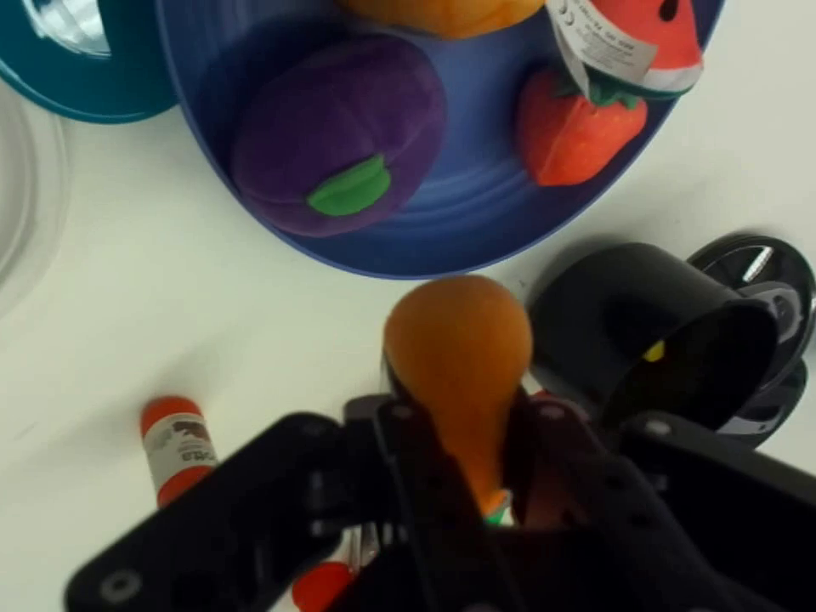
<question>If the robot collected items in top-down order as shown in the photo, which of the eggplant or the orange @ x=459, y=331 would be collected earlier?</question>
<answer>The eggplant</answer>
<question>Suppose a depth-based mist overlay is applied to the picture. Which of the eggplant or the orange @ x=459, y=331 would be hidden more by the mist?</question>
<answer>The eggplant</answer>
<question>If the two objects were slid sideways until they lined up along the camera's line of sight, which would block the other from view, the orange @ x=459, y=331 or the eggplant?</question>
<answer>The orange</answer>
